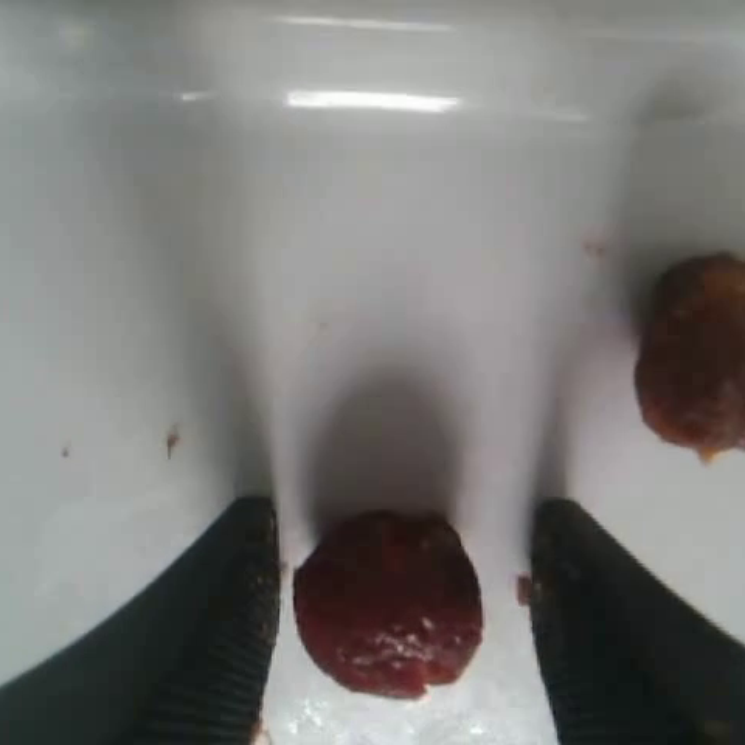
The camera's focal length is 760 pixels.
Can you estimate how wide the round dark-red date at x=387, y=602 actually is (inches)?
Close to 1.0 in.
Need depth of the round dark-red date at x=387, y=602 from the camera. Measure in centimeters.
10.2 cm.
